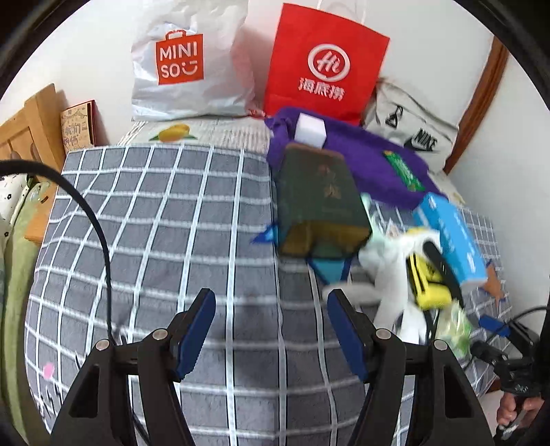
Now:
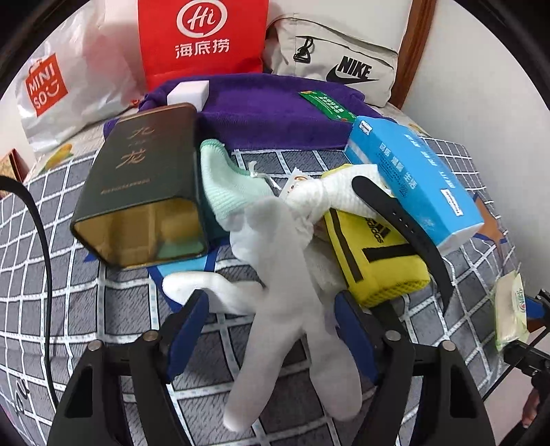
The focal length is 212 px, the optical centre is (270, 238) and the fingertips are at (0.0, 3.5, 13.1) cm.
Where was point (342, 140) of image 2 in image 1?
[414, 206]
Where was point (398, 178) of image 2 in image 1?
[445, 242]
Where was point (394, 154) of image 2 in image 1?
[445, 226]
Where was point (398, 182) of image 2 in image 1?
[445, 244]
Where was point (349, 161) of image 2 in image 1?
[416, 221]
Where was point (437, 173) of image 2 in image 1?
[467, 243]
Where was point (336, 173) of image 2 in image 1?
[418, 234]
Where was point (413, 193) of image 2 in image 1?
[451, 253]
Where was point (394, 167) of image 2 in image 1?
[444, 235]
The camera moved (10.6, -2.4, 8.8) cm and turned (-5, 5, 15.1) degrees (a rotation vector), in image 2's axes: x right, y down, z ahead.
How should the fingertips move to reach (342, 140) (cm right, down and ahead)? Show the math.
Same point in image 1: (414, 206)
Lens distortion: too large to triangulate
Estimated depth ≈ 21.4 cm
Right of the camera ≈ 8.3 cm
Down from the camera ≈ -11.4 cm
From the fingertips = (right, down, depth) - fingertips = (8.3, -11.4, 21.4) - (0.0, 3.5, 13.1) = (8.3, -14.9, 8.3) cm
Would closing now pinch that exact spot? no
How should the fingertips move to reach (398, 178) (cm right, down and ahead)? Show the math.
Same point in image 1: (445, 242)
Lens distortion: too large to triangulate
Estimated depth ≈ 15.1 cm
Right of the camera ≈ 10.9 cm
Down from the camera ≈ -5.1 cm
From the fingertips = (right, down, depth) - fingertips = (10.9, -5.1, 15.1) - (0.0, 3.5, 13.1) = (10.9, -8.6, 2.0) cm
Would closing now pinch that exact spot? no
